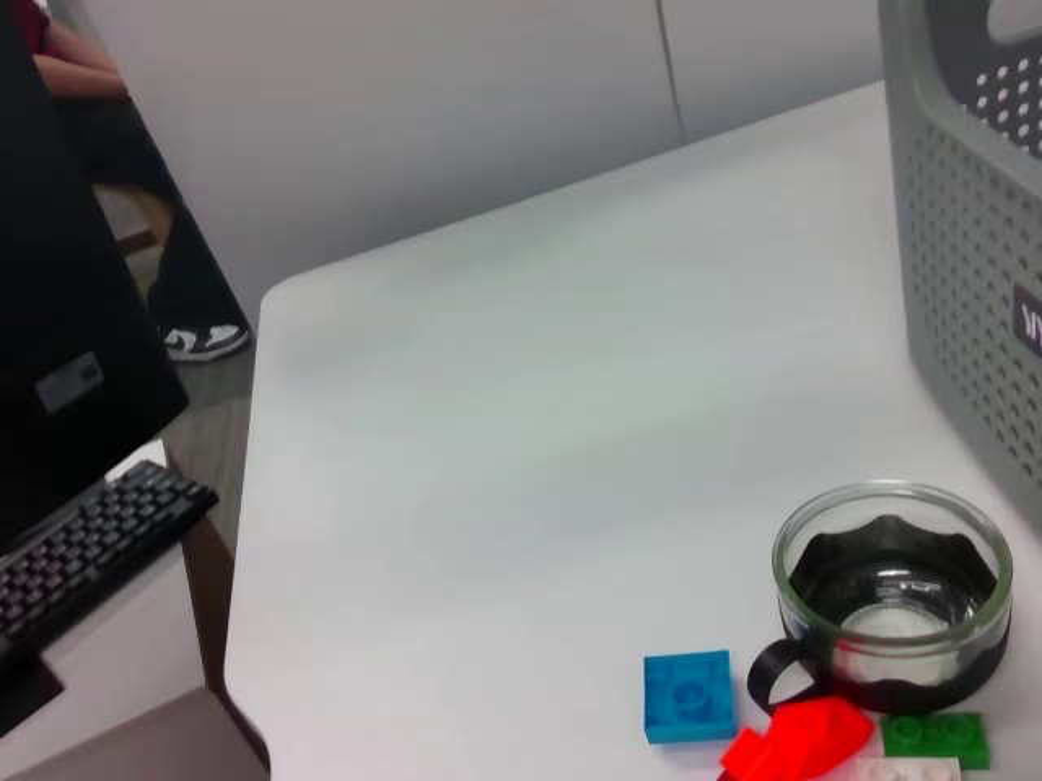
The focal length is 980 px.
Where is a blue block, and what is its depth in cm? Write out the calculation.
Pixel: (687, 698)
Opposite edges: (643, 701), (734, 694)
Span in the image = √((734 - 643)² + (701 - 694)²) = 91 px
Physical span ≈ 3.2 cm
Distance from the camera = focal length × physical span / span in the image = 980 × 3.2 / 91 = 34.5 cm
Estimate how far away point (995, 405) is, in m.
0.384
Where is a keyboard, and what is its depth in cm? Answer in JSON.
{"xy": [82, 555], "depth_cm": 82.7}
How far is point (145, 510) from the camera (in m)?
0.857
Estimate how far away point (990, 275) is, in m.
0.354
